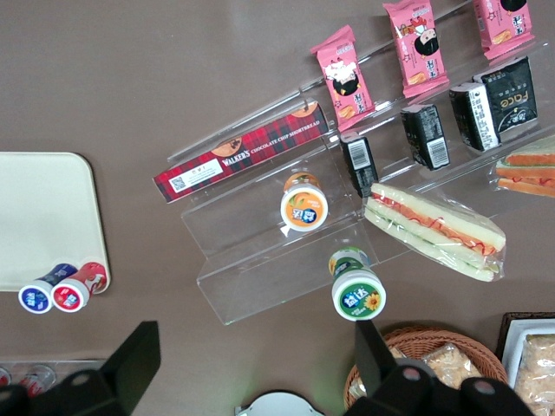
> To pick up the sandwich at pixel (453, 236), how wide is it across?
0.057m.
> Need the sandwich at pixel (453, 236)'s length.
0.143m.
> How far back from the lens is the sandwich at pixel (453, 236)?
0.327m.
